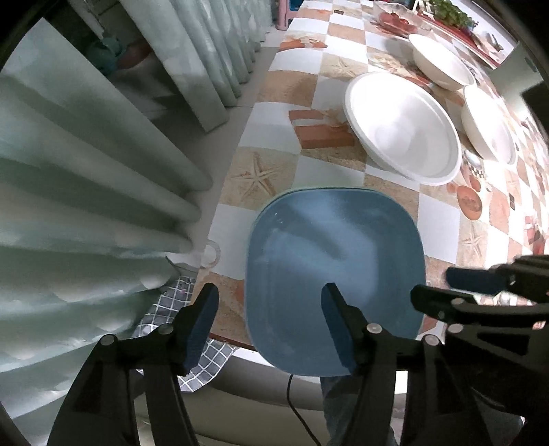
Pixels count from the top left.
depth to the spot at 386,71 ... 19.2 cm
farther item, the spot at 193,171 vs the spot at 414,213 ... The spot at 193,171
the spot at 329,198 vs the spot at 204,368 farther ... The spot at 204,368
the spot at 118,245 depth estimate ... 41.9 cm
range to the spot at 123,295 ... 48.7 cm
